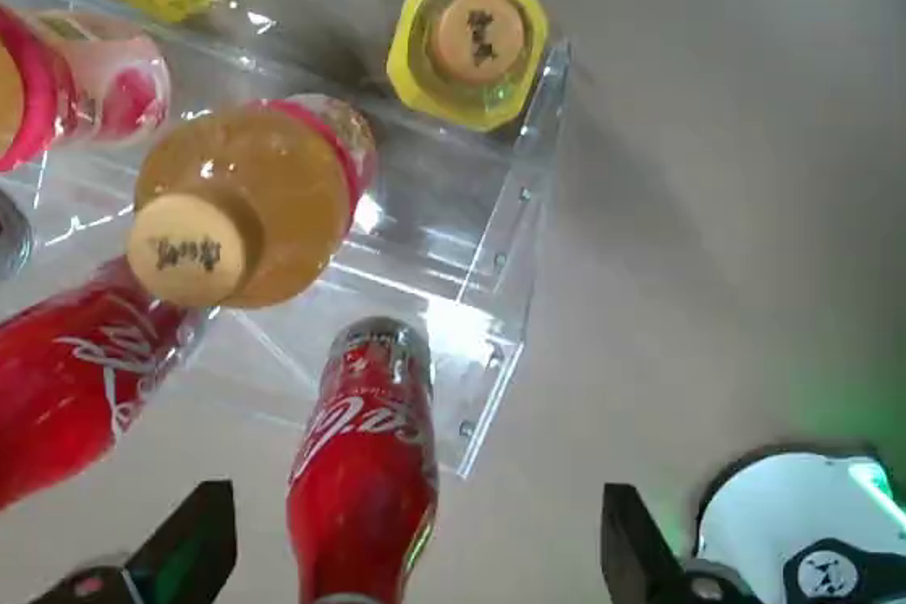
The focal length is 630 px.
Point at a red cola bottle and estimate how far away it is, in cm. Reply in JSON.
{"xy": [361, 491], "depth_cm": 19.0}
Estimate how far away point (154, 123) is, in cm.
33.0
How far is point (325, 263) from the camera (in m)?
0.199
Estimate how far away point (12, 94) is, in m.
0.206
